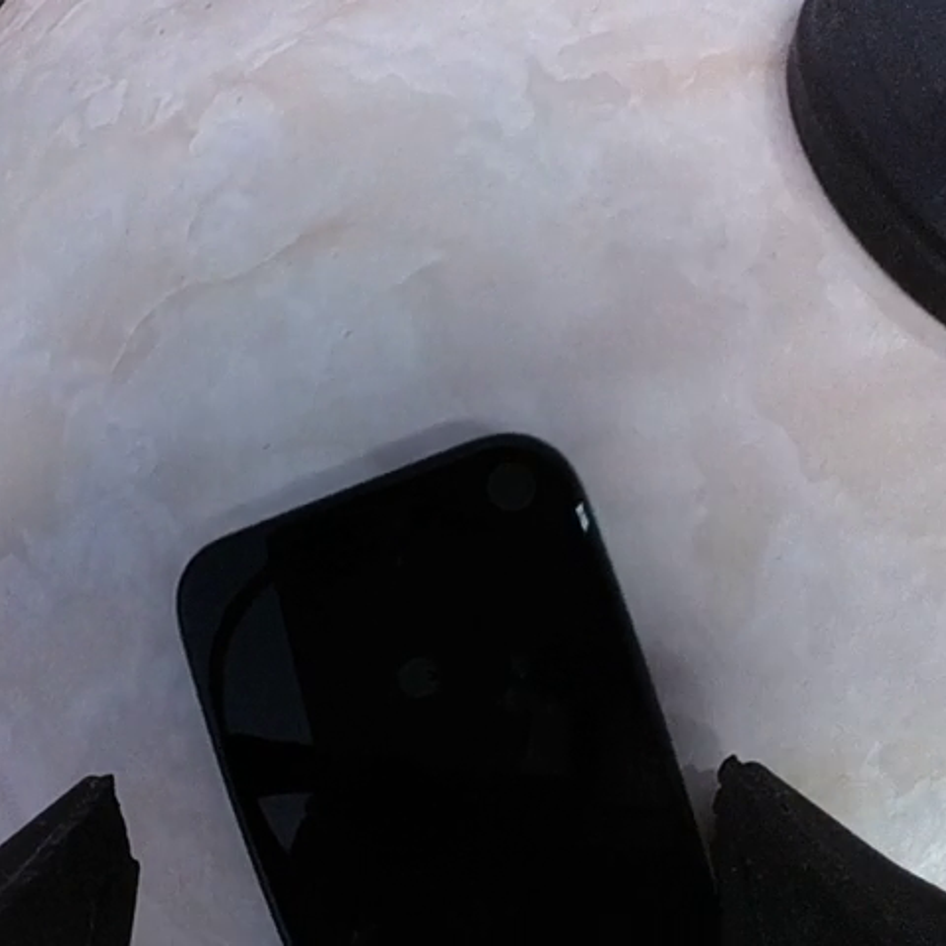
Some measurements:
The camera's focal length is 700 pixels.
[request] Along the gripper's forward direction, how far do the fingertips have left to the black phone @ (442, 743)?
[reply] 10 mm
